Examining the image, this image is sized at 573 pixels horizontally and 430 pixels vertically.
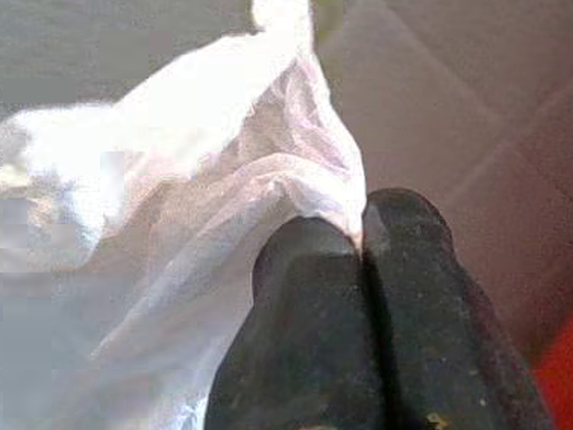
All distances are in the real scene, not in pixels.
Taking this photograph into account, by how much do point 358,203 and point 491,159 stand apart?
212 mm

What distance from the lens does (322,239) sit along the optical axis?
2.99 inches

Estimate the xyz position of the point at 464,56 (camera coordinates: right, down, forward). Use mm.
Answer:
(72, -64, 246)

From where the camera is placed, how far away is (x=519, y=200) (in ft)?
0.980

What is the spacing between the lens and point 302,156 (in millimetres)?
85

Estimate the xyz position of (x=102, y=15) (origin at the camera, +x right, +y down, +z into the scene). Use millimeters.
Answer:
(-58, -63, 203)

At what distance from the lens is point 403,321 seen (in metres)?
0.059

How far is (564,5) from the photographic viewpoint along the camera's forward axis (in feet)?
0.794

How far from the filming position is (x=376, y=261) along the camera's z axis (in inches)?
2.80

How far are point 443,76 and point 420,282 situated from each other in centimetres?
20.2

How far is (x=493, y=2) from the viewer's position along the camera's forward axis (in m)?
0.235

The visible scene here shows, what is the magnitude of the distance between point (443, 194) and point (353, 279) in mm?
231

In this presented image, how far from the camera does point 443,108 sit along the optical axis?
258 millimetres

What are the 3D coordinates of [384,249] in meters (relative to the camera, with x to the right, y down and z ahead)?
(0.012, 0.004, 0.073)

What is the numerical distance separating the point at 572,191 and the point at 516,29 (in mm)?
102

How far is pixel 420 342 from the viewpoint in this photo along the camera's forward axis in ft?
0.187
